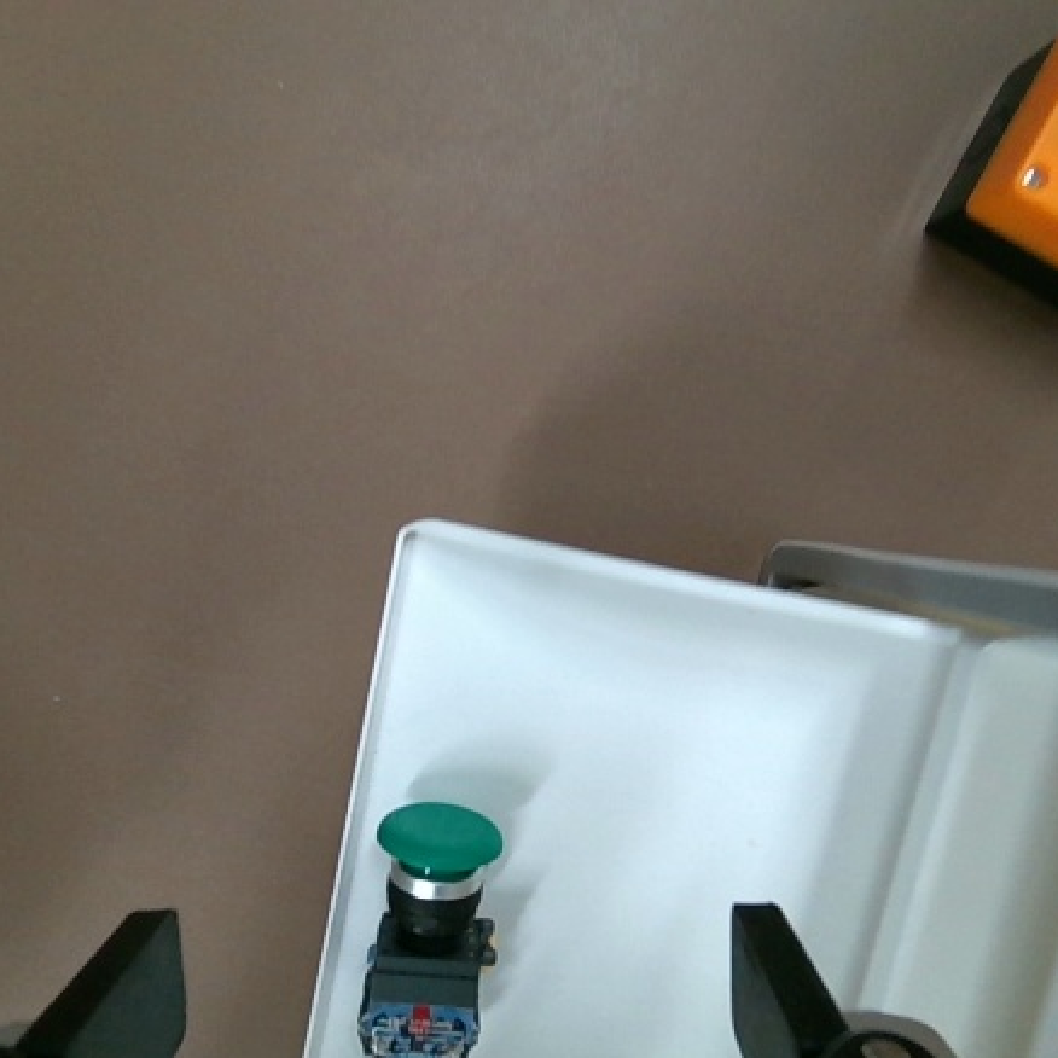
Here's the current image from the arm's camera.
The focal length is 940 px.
the green button seen at (440, 839) real width (cm) = 3.6
